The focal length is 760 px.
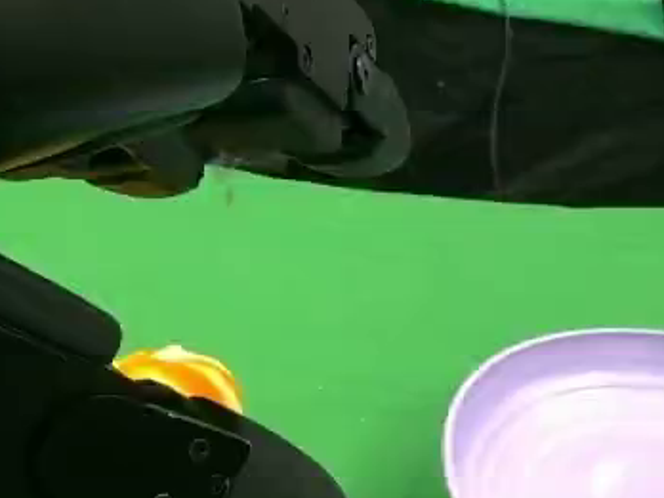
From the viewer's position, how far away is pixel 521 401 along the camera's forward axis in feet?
0.98

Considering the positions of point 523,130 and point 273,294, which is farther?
point 523,130

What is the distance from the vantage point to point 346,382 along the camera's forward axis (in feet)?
1.06

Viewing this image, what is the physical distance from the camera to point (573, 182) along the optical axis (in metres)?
0.96

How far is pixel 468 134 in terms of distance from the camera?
3.101 ft

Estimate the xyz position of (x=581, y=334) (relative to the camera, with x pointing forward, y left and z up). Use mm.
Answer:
(324, -104, -37)

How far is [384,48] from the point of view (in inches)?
35.86

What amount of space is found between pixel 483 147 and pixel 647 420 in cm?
67.6

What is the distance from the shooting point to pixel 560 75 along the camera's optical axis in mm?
918

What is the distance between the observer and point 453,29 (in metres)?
0.90

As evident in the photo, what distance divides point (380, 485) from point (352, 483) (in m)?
0.01

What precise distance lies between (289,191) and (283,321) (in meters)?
0.18

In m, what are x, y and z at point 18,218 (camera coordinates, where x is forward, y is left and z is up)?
(0.460, 0.198, 0.020)

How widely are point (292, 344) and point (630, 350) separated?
145mm

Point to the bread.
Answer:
(187, 378)

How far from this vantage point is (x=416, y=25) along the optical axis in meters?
0.90

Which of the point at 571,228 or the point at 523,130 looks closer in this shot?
the point at 571,228

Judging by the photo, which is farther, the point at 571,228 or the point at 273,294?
the point at 571,228
